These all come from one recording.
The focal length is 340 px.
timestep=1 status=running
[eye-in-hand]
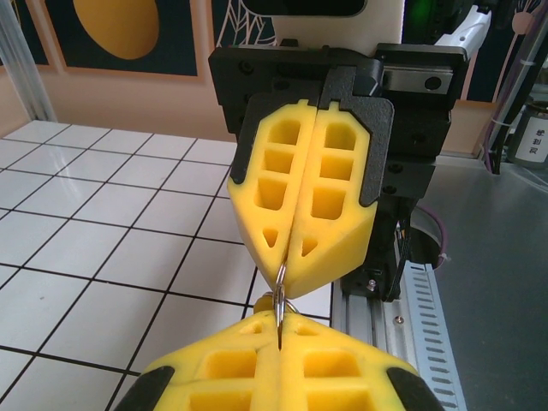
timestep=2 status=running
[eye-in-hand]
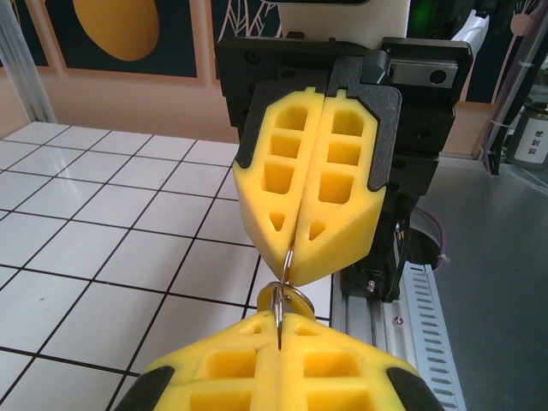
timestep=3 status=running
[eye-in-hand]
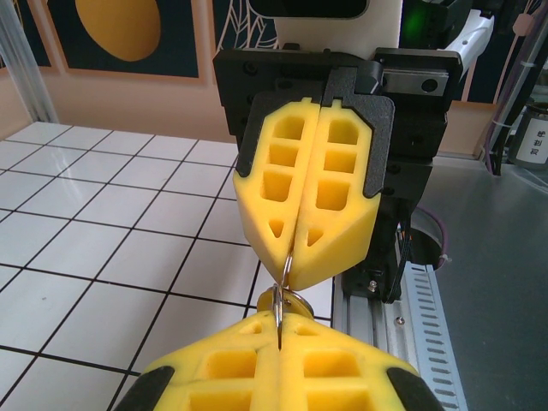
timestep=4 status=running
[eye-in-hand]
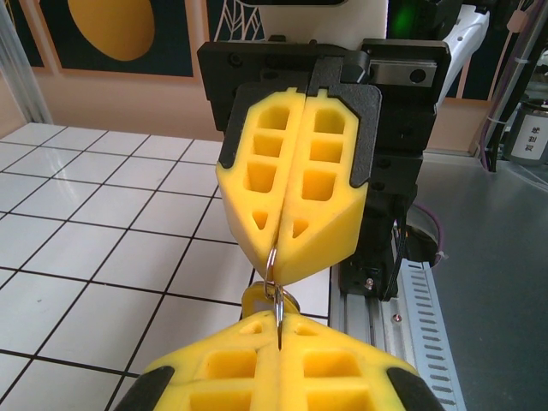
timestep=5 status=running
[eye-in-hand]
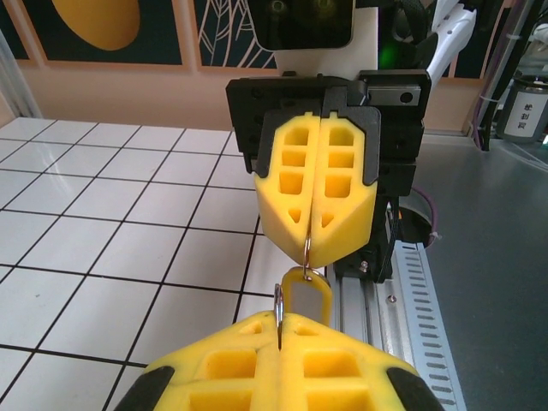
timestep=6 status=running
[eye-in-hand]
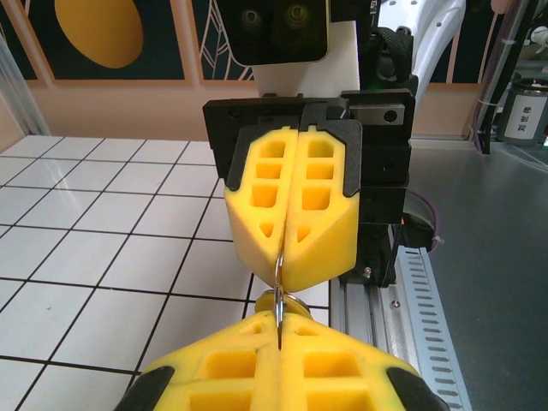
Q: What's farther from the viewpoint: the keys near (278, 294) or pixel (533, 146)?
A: Pixel (533, 146).
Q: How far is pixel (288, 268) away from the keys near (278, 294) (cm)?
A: 0.9 cm.
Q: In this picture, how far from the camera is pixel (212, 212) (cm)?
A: 54.5 cm.
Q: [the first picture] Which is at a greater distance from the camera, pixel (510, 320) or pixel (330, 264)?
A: Pixel (510, 320).
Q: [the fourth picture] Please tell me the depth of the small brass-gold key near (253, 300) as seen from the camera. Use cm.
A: 11.3 cm.
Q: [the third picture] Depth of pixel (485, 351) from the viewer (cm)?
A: 36.4 cm.
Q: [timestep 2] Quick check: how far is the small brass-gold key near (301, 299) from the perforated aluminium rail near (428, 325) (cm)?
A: 33.9 cm.
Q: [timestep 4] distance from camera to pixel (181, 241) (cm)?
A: 48.2 cm.
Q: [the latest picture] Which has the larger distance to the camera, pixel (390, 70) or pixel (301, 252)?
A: Pixel (390, 70).
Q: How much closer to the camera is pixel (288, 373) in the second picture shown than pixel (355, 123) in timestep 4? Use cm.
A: 5.2 cm.
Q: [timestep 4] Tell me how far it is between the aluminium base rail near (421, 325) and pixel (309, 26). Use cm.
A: 35.8 cm.
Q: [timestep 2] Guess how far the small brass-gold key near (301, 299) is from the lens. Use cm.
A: 11.3 cm.
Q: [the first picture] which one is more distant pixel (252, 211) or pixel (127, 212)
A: Pixel (127, 212).
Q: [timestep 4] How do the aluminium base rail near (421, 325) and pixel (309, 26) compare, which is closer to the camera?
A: Pixel (309, 26).
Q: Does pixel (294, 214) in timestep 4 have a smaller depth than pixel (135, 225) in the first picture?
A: Yes.
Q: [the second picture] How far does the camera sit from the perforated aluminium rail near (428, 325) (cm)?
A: 38.7 cm.
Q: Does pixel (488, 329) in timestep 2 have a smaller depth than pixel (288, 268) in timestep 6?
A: No.
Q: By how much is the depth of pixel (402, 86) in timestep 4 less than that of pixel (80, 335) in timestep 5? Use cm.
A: 22.4 cm.
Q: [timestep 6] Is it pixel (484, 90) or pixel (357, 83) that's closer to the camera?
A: Pixel (357, 83).
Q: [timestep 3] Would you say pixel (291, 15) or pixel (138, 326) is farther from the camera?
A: Pixel (138, 326).
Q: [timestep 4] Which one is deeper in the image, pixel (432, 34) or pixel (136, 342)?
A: Pixel (136, 342).
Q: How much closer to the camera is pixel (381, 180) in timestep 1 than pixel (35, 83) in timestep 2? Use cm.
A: 66.7 cm.
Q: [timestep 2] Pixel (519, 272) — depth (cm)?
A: 45.3 cm.
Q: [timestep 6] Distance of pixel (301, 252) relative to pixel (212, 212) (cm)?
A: 44.8 cm.
